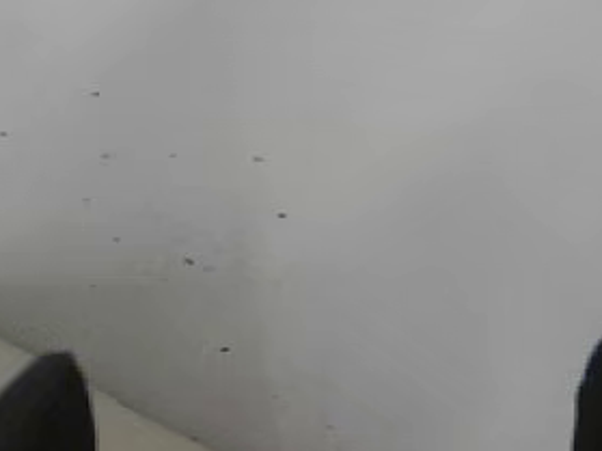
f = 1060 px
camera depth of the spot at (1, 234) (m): 0.287
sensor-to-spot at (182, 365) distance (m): 0.275
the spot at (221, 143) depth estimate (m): 0.277
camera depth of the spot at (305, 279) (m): 0.269
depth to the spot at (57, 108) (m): 0.287
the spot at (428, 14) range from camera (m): 0.268
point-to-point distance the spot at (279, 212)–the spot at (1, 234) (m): 0.076
